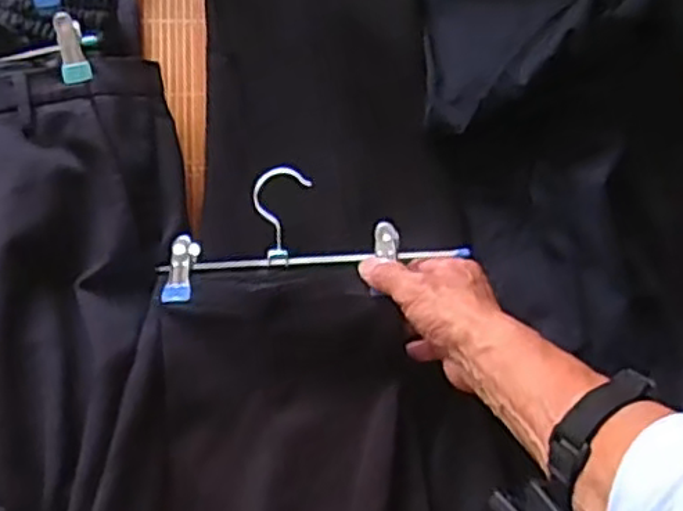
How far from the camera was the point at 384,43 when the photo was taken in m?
0.671

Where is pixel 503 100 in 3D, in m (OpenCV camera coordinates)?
(0.130, -0.124, 0.641)

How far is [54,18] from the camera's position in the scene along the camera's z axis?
0.653 m

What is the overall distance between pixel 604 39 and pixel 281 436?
15.37 inches

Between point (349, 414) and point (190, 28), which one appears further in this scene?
point (190, 28)

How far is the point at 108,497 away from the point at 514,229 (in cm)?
37.7

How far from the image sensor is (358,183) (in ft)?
2.219

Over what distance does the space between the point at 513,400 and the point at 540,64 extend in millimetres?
284

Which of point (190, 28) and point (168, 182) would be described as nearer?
point (168, 182)

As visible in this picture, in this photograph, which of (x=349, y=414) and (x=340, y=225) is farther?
(x=340, y=225)

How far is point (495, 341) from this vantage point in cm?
49.4

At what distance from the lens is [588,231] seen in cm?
63.3

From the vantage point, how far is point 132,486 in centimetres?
58.3

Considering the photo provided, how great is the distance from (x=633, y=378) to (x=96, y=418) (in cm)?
37.5

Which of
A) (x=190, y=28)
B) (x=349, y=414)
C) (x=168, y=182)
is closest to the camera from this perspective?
(x=349, y=414)

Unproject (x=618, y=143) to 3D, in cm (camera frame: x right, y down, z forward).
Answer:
(21.6, -8.8, 62.4)

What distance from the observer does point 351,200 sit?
0.677 metres

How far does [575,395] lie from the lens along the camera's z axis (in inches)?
16.93

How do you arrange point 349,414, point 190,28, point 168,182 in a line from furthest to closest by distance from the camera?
point 190,28 → point 168,182 → point 349,414

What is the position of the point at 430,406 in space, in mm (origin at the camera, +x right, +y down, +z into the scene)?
(69, 117, 619)

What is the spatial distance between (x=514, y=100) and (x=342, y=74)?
14.4cm

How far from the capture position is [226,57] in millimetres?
713

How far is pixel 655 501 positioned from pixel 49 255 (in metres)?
0.470
